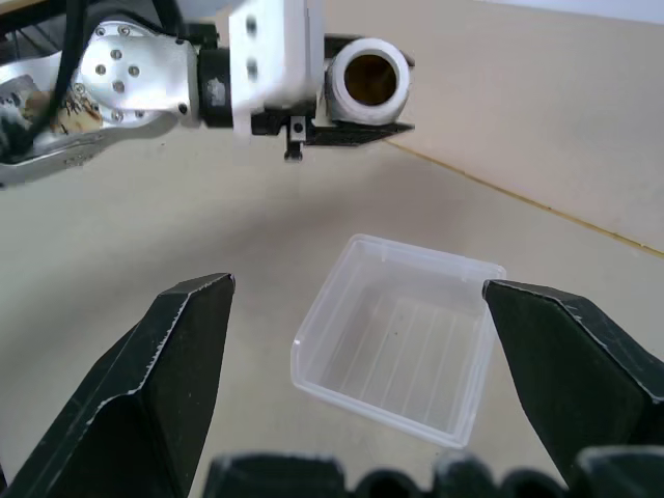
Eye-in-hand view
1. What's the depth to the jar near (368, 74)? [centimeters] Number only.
22.5
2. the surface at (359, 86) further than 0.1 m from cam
Yes
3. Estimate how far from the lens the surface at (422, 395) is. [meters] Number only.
0.246
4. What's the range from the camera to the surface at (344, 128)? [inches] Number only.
9.3
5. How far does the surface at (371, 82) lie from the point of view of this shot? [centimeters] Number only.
22.7
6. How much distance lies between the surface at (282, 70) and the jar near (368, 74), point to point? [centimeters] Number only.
5.3
